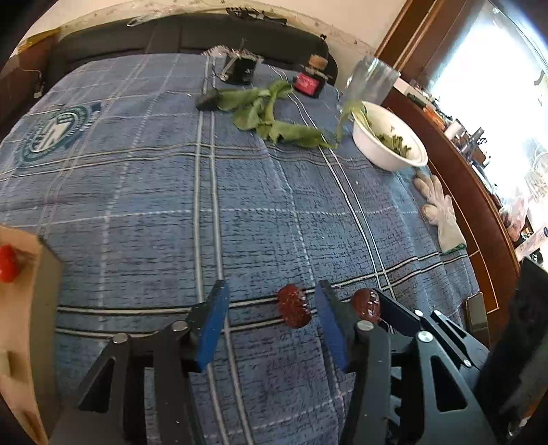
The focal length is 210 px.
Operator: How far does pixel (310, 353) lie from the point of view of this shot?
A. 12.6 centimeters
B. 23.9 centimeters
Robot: A
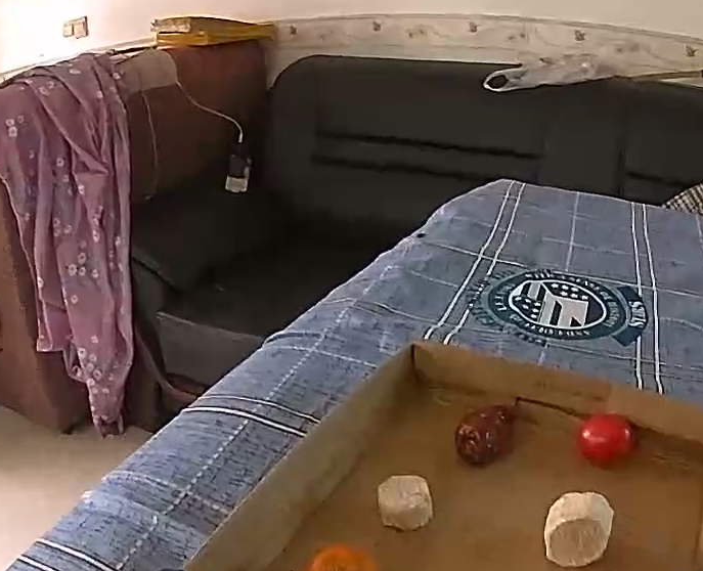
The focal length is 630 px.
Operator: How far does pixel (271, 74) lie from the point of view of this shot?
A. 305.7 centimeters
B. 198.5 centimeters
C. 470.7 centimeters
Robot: B
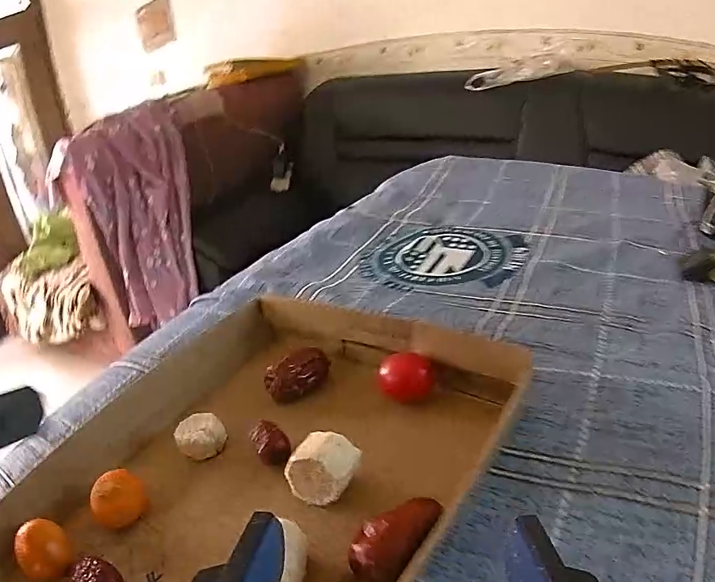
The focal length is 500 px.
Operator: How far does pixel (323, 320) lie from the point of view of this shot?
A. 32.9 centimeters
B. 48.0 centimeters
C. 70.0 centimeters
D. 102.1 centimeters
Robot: A
